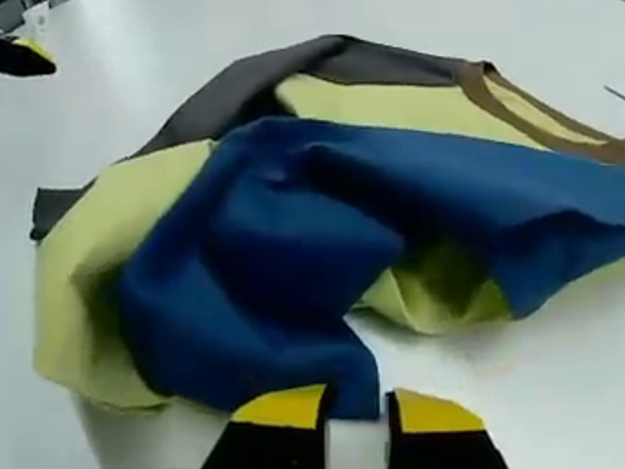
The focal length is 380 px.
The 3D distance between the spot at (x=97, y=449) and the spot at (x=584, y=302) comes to 20.3cm.
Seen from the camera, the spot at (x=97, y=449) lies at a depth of 11.2cm.
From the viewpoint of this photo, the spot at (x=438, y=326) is 13.2cm away.
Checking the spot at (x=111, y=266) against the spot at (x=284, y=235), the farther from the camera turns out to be the spot at (x=284, y=235).
